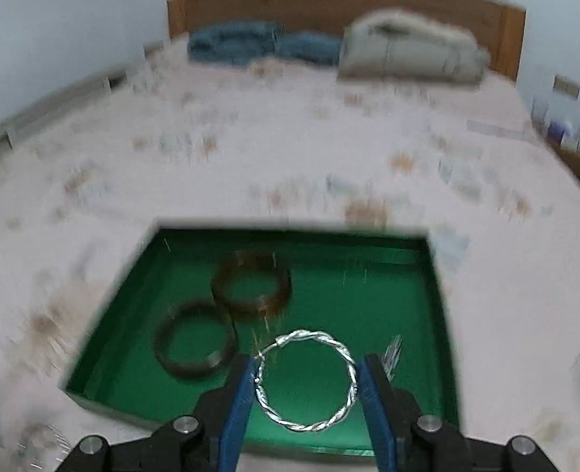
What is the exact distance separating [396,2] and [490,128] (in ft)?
2.893

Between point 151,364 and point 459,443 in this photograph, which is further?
point 151,364

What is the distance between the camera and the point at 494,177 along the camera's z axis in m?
0.508

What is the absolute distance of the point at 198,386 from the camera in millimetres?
230

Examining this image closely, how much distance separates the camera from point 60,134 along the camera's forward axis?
89.8cm

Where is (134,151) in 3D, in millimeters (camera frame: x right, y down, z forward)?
(-339, -192, 640)

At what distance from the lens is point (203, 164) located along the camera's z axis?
541 mm

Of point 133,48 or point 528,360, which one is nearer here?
point 528,360

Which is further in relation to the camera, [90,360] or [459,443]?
[90,360]

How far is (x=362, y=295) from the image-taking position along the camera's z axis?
29.5cm

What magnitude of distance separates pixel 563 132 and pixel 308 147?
1.265m

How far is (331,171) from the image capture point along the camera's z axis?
499 millimetres

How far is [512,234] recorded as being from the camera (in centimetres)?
36.8

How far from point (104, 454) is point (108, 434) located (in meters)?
0.192

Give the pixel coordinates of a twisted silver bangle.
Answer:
(307, 380)

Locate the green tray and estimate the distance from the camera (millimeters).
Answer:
(439, 322), 239 millimeters

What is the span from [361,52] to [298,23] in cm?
60.0

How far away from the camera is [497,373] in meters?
0.214

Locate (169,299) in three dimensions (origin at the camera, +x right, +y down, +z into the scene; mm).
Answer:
(-120, 60, 306)
